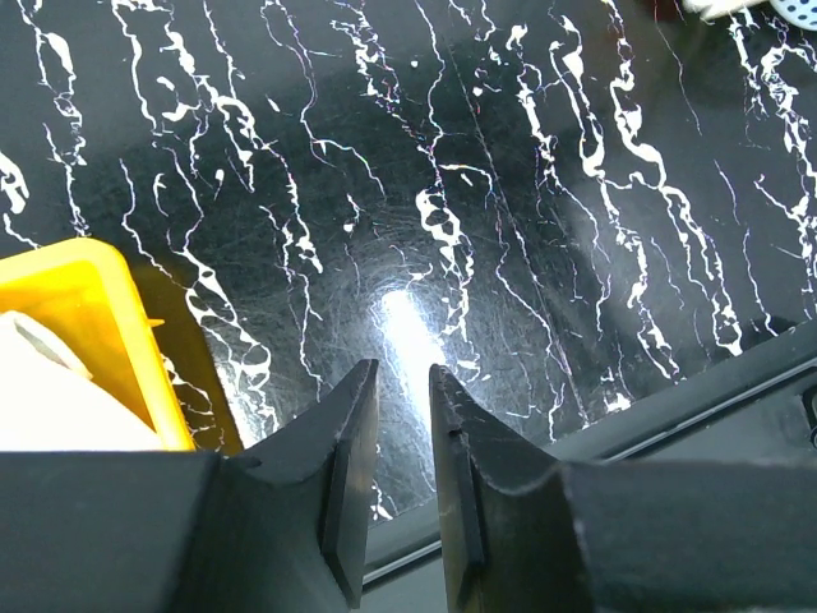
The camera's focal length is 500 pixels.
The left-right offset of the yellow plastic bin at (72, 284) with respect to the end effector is 198mm left.
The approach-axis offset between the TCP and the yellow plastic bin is 117mm.
